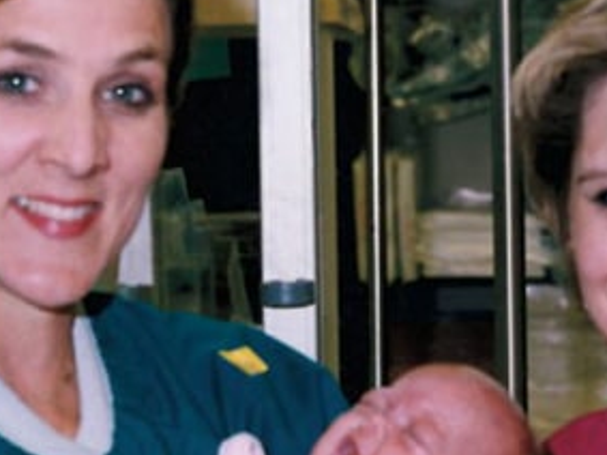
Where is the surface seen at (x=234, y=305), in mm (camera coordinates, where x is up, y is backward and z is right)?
(-97, -2295, -85)

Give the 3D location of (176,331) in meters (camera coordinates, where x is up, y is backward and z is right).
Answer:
(-0.08, -1.50, -0.10)

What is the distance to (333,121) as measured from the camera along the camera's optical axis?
2.05 m

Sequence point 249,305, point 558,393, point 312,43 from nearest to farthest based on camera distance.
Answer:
point 312,43, point 249,305, point 558,393

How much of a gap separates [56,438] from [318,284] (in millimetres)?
438

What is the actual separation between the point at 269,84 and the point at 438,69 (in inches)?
122

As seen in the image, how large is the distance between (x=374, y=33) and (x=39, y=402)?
887mm

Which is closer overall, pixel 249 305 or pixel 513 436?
pixel 513 436

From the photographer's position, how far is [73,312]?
1444mm

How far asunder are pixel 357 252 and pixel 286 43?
1.04 m

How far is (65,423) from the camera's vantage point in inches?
53.7

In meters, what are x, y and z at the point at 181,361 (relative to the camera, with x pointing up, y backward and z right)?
(-0.11, -1.46, -0.10)

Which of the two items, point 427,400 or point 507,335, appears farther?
point 507,335

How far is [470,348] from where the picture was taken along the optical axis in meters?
4.44

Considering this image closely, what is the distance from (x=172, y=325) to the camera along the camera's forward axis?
4.94ft

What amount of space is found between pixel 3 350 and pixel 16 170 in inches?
5.9

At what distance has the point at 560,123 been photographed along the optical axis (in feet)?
4.89

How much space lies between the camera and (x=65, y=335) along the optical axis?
1.41 m

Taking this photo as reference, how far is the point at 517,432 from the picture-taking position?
4.69 ft

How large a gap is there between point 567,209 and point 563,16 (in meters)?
0.16

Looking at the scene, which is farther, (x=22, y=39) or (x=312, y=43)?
(x=312, y=43)

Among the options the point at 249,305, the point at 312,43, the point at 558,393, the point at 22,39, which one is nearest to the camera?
the point at 22,39

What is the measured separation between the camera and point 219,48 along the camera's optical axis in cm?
207
